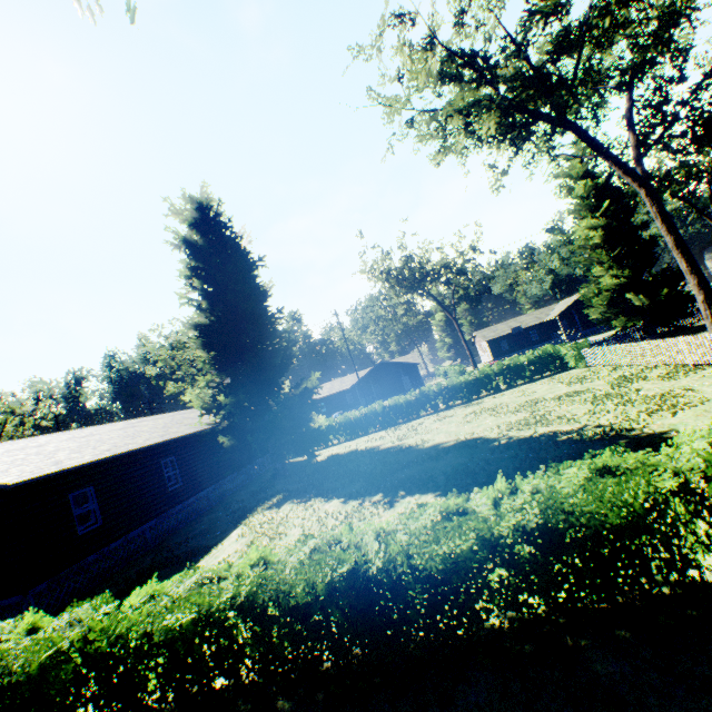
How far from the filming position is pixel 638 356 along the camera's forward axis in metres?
19.0

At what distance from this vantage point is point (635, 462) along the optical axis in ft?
15.4

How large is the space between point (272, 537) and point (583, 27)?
22.2m

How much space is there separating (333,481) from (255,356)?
9.62 m

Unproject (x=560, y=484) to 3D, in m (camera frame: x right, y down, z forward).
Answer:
(2.80, 1.76, 4.88)

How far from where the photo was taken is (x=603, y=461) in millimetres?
4965

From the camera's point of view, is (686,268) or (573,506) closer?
(573,506)

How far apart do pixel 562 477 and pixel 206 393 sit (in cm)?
2157

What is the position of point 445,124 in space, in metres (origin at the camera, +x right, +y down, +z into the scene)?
(4.90, -12.70, 19.48)

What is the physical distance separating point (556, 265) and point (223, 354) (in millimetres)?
73220

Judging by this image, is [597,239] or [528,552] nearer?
[528,552]

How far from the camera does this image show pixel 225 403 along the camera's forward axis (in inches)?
792

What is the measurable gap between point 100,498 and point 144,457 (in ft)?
9.69

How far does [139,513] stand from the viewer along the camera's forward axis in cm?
1620

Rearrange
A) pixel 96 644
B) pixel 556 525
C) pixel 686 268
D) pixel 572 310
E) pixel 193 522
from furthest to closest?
pixel 572 310, pixel 193 522, pixel 686 268, pixel 96 644, pixel 556 525

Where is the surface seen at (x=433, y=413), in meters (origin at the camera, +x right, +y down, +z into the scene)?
(6.22, 4.61, 28.62)

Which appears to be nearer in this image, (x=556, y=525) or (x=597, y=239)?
(x=556, y=525)

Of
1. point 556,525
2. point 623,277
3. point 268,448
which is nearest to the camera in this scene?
point 556,525

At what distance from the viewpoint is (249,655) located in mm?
4793

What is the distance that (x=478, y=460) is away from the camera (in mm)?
12805

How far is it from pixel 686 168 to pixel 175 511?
200ft

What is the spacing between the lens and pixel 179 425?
71.3ft

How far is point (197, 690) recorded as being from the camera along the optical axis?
15.7 feet
